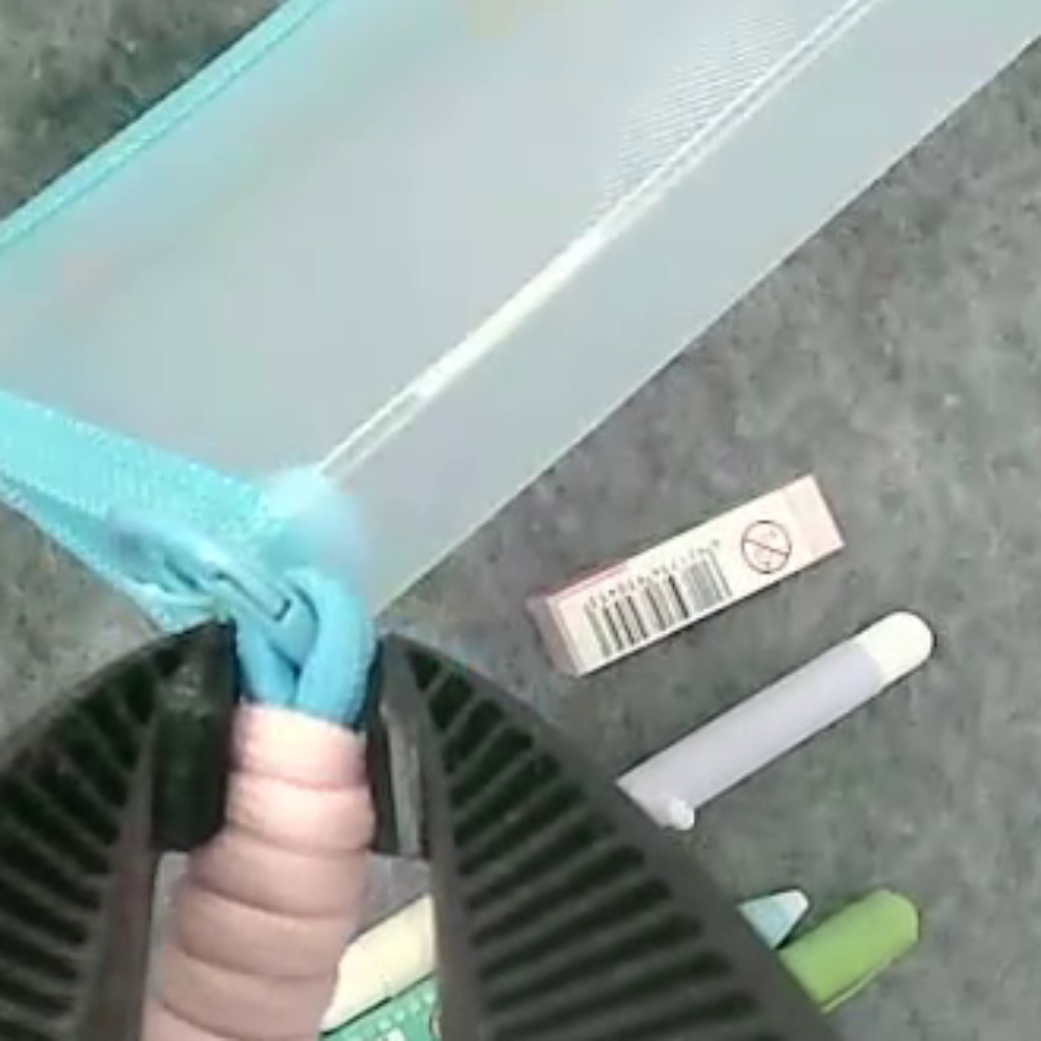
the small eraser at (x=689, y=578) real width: 0.016 m
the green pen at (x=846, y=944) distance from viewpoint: 0.275 m
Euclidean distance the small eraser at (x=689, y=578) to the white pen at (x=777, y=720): 0.035 m
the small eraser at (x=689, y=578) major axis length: 0.061 m
